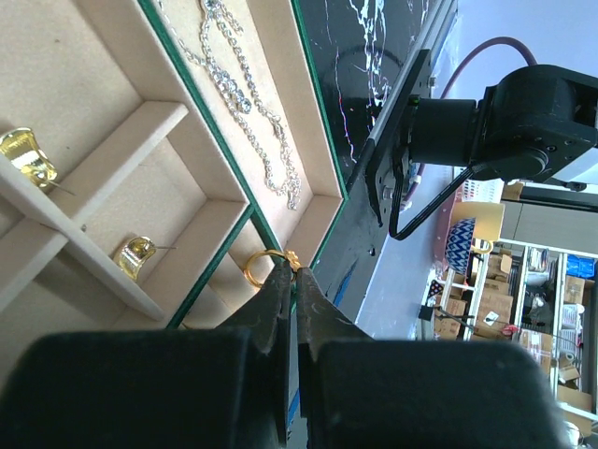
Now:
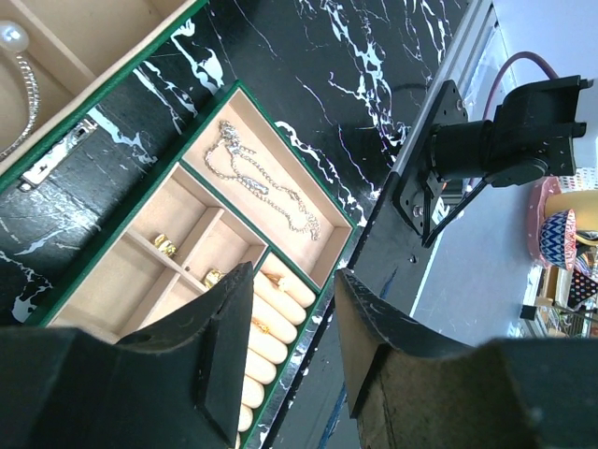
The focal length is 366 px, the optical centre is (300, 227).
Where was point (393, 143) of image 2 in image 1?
[376, 102]
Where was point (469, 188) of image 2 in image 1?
[419, 179]
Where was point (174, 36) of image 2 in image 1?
out of view
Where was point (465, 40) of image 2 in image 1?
[438, 14]
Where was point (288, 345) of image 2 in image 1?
hidden
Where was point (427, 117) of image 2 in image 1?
[404, 83]
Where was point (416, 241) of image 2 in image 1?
[377, 230]
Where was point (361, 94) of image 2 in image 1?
[362, 19]
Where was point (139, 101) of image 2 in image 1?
out of view
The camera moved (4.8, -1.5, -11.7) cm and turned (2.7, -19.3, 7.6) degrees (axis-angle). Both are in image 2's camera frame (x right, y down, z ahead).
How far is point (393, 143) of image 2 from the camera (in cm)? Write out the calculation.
Same point in image 1: (376, 102)
Lens distortion: small
With the camera's turn undone = (376, 102) rotated by (-2.7, 19.3, -7.6) degrees = (498, 87)
Shift in x = 498 - 393 = 105 px
Pixels from centre = 498 - 300 = 198 px
Depth = (focal length × move right - pixels from centre × move ahead) / shift = (366 × 4.8 - 198 × (-11.7)) / 105 = (1756.8 - (-2316.6)) / 105 = 4073.4 / 105 = 38.8 cm
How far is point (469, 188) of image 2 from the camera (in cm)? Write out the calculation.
Same point in image 1: (419, 179)
Lens distortion: small
With the camera's turn undone = (419, 179) rotated by (-2.7, 19.3, -7.6) degrees = (569, 162)
Shift in x = 569 - 469 = 100 px
Pixels from centre = 569 - 300 = 269 px
Depth = (focal length × move right - pixels from centre × move ahead) / shift = (366 × 4.8 - 269 × (-11.7)) / 100 = (1756.8 - (-3147.3)) / 100 = 4904.1 / 100 = 49.0 cm
